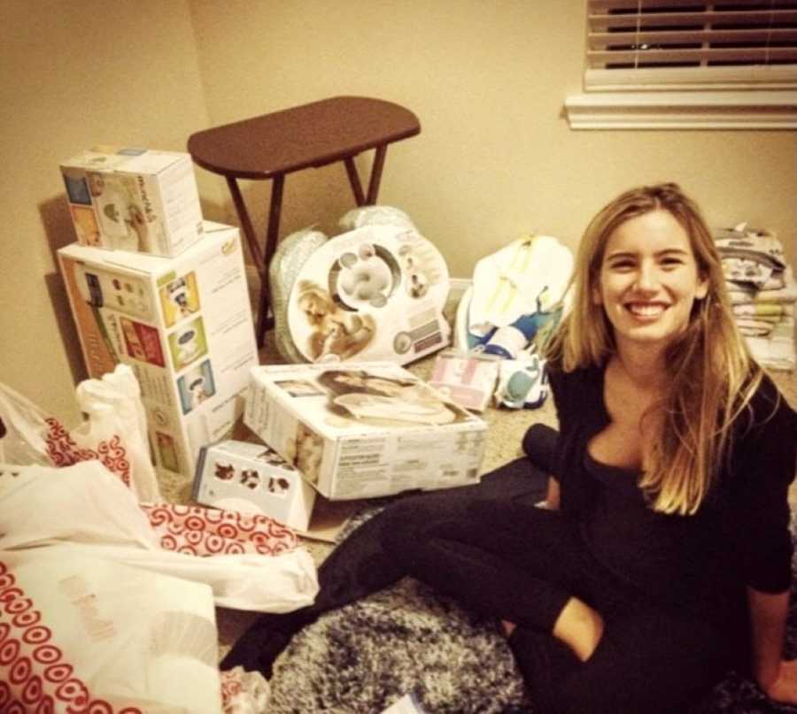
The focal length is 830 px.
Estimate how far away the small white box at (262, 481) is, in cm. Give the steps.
Edges: (197, 464), (315, 500)
Real size ≈ 23.3 cm
Size in pixels = √((315 − 197)² + (500 − 464)²) = 123 px
Depth = focal length × real size / size in pixels = 830 × 23.3 / 123 = 157.2 cm
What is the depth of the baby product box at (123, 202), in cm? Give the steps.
Edges: (67, 201), (200, 201)
Real size ≈ 26.4 cm
Size in pixels = 200 − 67 = 133 px
Depth = focal length × real size / size in pixels = 830 × 26.4 / 133 = 164.8 cm
